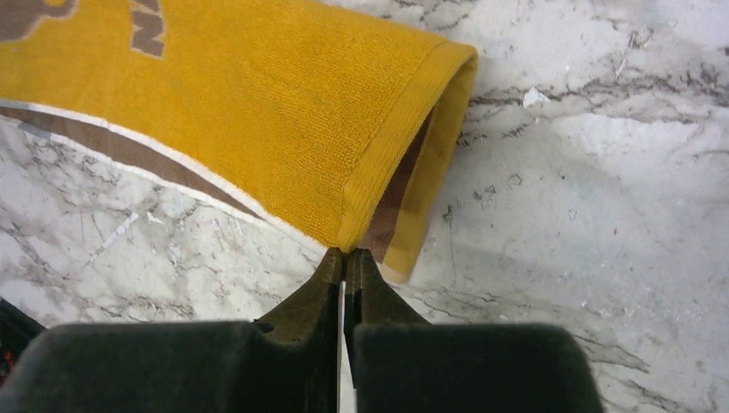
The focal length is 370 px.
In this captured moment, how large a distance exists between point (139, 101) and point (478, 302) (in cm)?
23.5

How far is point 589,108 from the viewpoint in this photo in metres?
0.156

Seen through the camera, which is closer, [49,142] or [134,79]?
[134,79]

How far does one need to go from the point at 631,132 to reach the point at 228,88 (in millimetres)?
186

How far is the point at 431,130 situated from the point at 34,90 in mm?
305

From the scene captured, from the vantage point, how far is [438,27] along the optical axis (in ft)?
0.577

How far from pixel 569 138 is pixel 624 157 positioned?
23 millimetres

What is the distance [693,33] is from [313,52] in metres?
0.148

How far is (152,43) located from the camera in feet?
0.727

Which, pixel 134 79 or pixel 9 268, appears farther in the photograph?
pixel 9 268

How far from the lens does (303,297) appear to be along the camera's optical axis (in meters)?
0.093

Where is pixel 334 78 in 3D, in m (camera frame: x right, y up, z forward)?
(-0.014, 0.055, 0.157)

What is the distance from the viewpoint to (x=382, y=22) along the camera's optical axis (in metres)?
0.160

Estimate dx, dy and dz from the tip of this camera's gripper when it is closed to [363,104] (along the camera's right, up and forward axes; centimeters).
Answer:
(0.5, 6.0, 0.0)

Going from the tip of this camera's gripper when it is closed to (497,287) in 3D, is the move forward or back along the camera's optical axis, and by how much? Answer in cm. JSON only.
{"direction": "forward", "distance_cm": 3.6}

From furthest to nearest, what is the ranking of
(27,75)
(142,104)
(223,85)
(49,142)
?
1. (49,142)
2. (27,75)
3. (142,104)
4. (223,85)

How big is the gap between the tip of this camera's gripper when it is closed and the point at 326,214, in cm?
2.1

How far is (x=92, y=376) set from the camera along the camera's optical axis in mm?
31

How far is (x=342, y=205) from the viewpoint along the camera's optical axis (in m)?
0.153

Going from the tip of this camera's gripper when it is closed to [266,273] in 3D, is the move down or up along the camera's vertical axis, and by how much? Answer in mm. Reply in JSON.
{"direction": "down", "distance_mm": 24}

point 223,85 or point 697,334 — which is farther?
point 223,85

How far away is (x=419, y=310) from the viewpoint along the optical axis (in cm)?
20.6

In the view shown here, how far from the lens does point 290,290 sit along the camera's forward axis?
24.1cm

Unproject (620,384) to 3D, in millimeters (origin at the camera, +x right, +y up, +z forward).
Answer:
(116, -80, 169)

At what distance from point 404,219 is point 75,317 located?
0.367 m

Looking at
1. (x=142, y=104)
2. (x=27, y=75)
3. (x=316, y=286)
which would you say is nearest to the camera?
(x=316, y=286)

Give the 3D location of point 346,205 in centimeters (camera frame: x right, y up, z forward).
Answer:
(-0.8, 0.2, 15.2)
